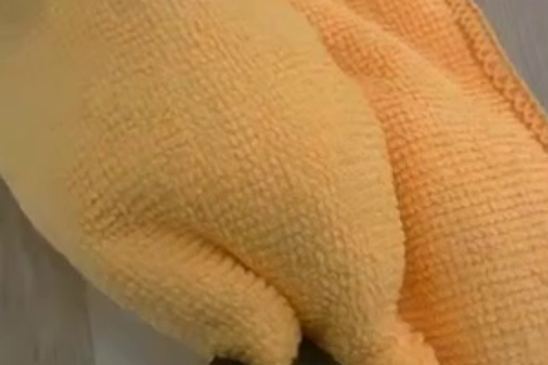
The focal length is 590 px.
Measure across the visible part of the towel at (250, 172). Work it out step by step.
Physical size ≈ 9.4 cm
Edges: (87, 275), (485, 27)
Apparent size = √((485 - 87)² + (275 - 27)²) = 469 px
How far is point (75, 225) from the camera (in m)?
0.109
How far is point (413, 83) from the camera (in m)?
0.113
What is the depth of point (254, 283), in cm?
9.8
